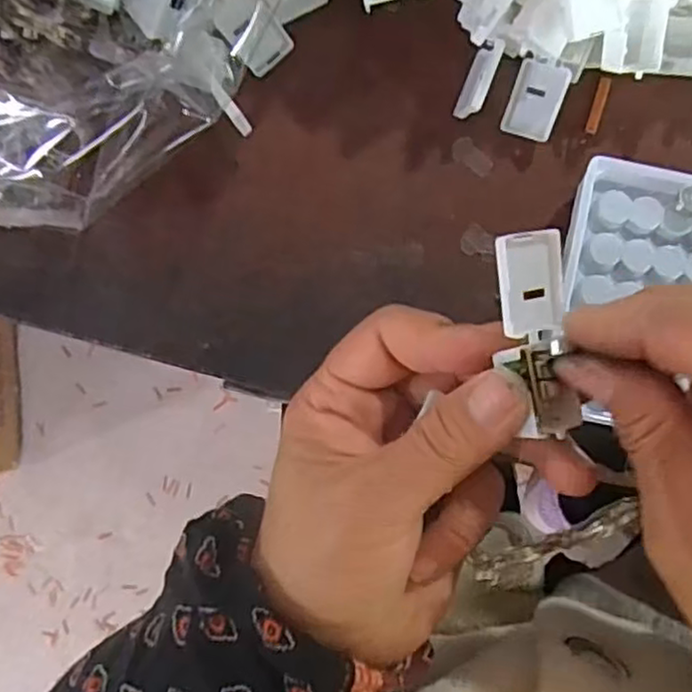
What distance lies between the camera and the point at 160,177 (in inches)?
11.30

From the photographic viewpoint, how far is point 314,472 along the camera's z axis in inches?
8.41

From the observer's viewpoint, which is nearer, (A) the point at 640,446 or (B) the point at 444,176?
(A) the point at 640,446

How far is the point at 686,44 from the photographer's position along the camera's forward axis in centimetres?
27.1

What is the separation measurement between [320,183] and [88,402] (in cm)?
84.9

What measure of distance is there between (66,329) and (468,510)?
0.18 metres

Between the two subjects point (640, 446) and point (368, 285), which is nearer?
point (640, 446)

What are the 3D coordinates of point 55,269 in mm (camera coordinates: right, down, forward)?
(-117, -31, 289)

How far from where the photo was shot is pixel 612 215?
25.4cm

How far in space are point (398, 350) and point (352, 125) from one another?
117 mm

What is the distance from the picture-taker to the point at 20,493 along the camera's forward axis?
104.6cm

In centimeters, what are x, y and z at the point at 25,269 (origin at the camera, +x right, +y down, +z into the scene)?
(-13.0, -3.1, 29.4)

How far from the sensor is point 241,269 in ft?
0.93

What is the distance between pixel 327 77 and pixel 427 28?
43 millimetres

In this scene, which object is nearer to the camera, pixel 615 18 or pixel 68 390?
pixel 615 18

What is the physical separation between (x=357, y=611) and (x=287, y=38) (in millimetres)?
215

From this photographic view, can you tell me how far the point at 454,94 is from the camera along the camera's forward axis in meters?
0.28

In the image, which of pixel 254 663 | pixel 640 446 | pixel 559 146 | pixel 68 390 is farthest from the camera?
pixel 68 390

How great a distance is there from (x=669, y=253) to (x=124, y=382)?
0.91 m

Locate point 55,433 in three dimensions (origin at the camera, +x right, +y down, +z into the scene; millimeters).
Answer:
(-424, 129, 1041)

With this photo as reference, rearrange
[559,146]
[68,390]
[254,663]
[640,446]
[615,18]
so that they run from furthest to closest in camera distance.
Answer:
[68,390] → [559,146] → [615,18] → [254,663] → [640,446]

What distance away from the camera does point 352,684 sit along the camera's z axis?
0.20 metres

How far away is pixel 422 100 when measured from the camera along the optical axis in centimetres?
28.1
